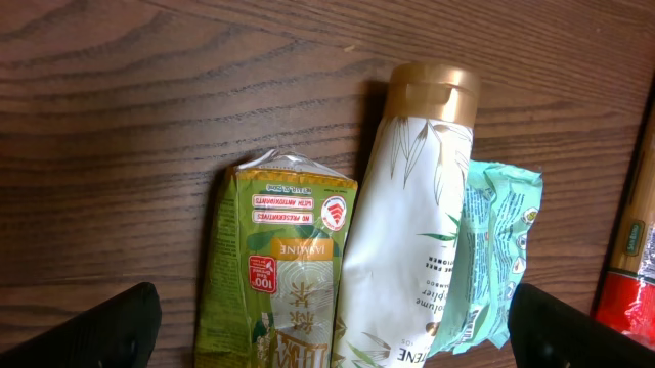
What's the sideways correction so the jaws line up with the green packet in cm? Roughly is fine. 2 cm left
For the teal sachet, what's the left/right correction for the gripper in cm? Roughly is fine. 11 cm right
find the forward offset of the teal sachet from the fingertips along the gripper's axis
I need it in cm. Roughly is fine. 10 cm
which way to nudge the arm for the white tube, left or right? right
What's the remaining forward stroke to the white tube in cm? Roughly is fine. 7 cm
